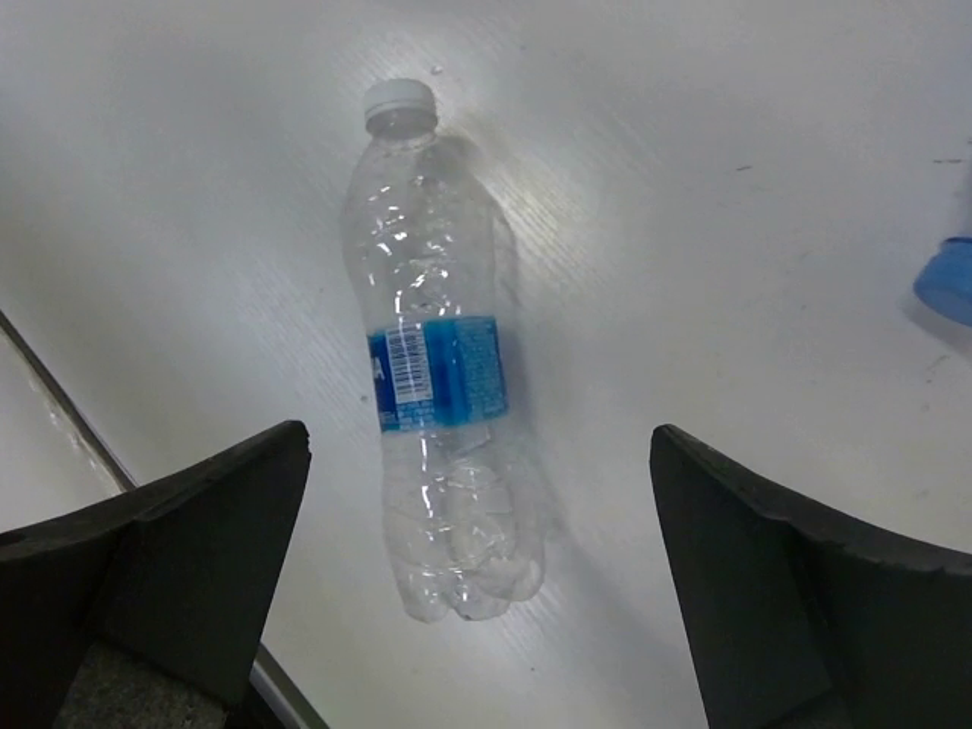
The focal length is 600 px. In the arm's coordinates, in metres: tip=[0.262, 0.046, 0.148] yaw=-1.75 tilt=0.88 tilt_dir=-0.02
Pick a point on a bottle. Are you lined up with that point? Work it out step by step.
Bottle: pixel (416, 219)
Spot straight below the gripper: (543, 398)
Offset right in the image ~ -0.059 m
Offset up in the image ~ 0.085 m
Image right, in the arm's axes = (cos(yaw), sin(yaw)) = (cos(-1.75), sin(-1.75)) = (-0.178, -0.984)
Image up, in the arm's axes = (-sin(yaw), cos(yaw)) = (0.984, -0.178)
Move = offset right * image right + offset up * image up = -0.059 * (-0.178, -0.984) + 0.085 * (0.984, -0.178) = (0.094, 0.043) m
New position = tip + move = (0.262, 0.046) + (0.094, 0.043) = (0.356, 0.089) m
Distance to move = sqrt(0.094**2 + 0.043**2) = 0.103 m
Lined up (within 0.02 m)? 0.103 >= 0.02, so no
